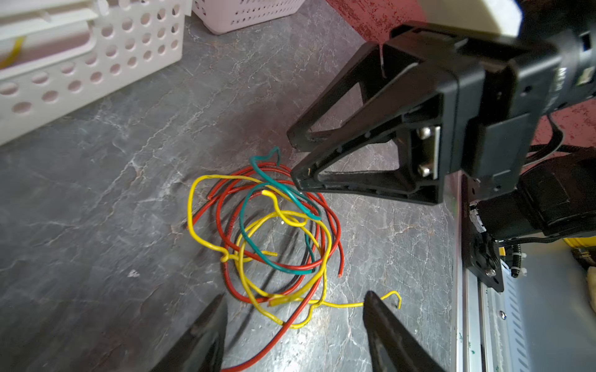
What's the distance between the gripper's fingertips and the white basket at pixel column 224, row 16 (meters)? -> Roughly 0.281 meters.
